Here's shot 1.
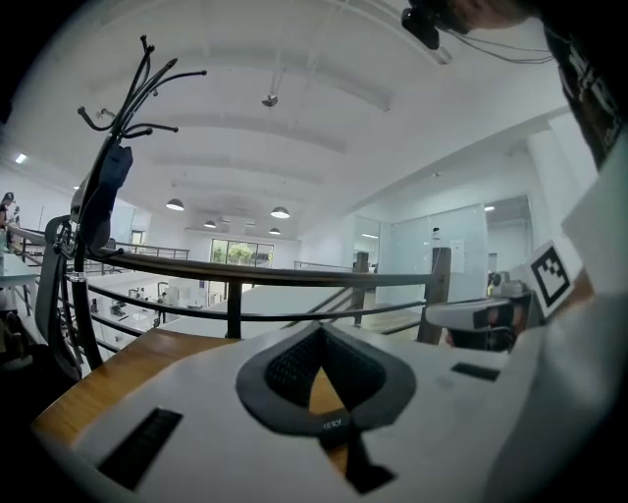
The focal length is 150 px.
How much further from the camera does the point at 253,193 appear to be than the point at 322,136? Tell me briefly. 1.97 metres farther.
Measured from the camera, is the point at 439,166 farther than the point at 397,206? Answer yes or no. No.
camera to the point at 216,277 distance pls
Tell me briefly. Estimated at 0.58 metres.
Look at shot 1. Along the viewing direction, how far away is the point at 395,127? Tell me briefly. 1.70 metres or so.
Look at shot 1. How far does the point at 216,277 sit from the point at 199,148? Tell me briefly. approx 4.42 metres
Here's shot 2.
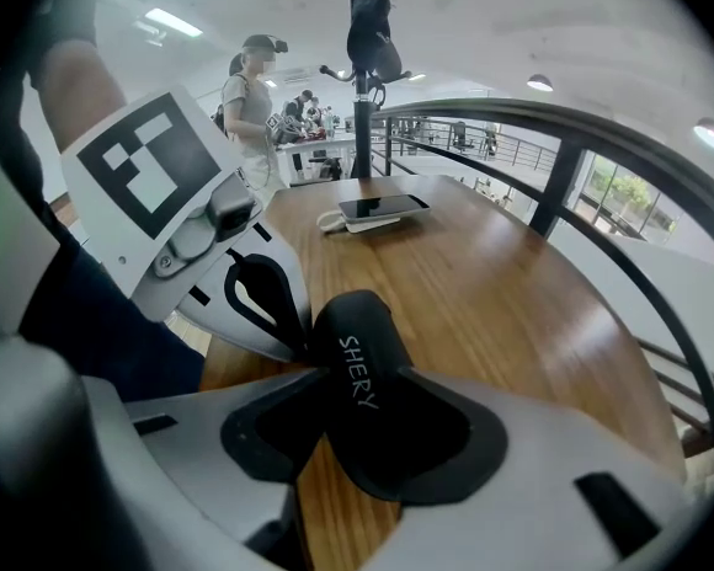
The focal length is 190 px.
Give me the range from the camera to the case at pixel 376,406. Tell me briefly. Roughly 0.10 metres.
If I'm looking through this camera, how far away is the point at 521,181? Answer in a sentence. I'd estimate 0.40 metres.
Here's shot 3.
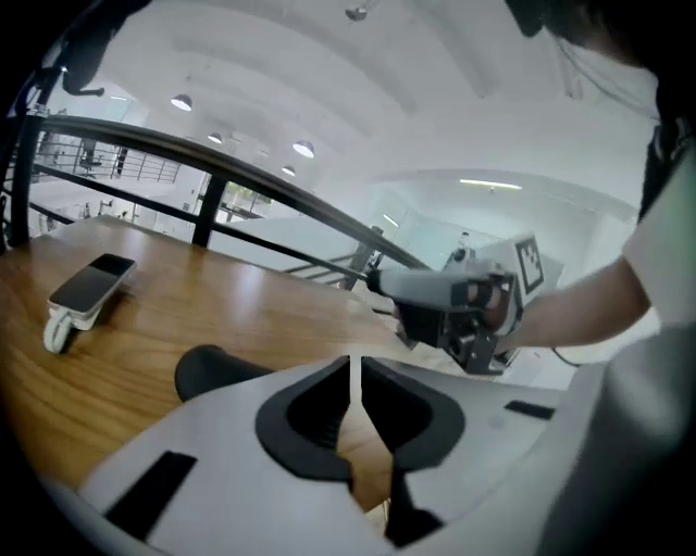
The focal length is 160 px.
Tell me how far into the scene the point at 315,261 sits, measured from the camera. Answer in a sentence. It's 0.73 metres away.
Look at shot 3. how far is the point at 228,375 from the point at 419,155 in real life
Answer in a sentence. The distance is about 2.78 metres.
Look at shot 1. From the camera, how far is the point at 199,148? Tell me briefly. About 2.84 metres.
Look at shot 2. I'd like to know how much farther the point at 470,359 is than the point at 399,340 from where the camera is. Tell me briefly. Estimated 0.03 metres.
